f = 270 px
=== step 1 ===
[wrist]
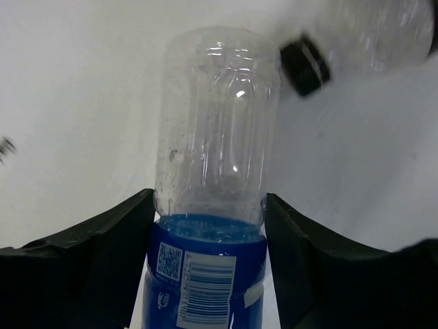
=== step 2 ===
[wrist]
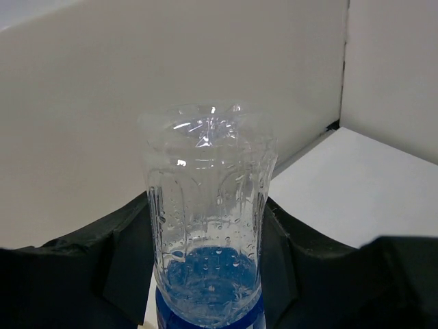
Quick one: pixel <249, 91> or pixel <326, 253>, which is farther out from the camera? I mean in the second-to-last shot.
Pixel <249, 91>
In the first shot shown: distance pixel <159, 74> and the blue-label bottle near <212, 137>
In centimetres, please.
Around 5.6 cm
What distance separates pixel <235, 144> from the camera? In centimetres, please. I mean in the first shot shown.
Around 17.9 cm
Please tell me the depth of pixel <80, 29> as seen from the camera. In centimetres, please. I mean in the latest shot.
Around 39.3 cm
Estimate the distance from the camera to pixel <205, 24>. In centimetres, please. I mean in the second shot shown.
Around 49.8 cm
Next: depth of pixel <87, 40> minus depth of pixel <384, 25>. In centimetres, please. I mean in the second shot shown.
Around -23.6 cm
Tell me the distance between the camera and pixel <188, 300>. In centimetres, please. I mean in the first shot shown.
Around 11.0 cm
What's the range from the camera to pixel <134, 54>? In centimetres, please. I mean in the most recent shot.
Around 45.3 cm
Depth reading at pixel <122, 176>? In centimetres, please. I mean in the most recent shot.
Around 55.8 cm
